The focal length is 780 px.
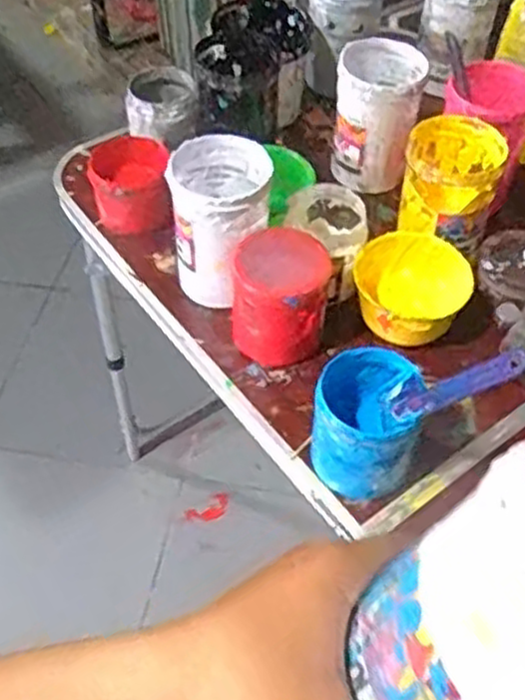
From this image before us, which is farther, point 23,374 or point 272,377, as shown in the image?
point 23,374

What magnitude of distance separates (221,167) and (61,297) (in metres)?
1.203

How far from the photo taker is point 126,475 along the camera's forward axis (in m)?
1.513

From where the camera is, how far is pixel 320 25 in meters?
0.946

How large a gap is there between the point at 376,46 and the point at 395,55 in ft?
0.080

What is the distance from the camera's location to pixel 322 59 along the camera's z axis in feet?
3.231

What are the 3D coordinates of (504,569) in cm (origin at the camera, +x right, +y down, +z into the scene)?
(7.0, 6.3, 23.1)

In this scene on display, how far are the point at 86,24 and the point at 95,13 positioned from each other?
0.152m

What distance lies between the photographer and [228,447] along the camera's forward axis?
1526mm

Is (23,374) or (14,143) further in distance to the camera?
(14,143)

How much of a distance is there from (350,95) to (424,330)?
276 millimetres

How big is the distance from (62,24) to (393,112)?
1.945 meters

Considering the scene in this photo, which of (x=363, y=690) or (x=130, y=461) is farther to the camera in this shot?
(x=130, y=461)

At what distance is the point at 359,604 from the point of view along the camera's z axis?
11.01 inches

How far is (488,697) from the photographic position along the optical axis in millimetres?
230

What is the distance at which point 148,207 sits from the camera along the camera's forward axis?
2.724ft

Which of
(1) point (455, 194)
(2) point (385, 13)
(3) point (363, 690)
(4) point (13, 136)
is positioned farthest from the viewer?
(4) point (13, 136)

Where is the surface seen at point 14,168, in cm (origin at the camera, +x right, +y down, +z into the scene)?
(-68.5, -50.2, 214.7)

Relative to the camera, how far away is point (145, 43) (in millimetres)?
2205

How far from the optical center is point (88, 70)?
236.3 centimetres

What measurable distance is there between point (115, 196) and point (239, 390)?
25.5 cm

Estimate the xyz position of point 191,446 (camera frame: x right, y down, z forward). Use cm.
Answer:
(-13.5, 18.2, 150.8)

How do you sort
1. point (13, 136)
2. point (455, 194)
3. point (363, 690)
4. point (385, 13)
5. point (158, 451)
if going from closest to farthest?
1. point (363, 690)
2. point (455, 194)
3. point (385, 13)
4. point (158, 451)
5. point (13, 136)
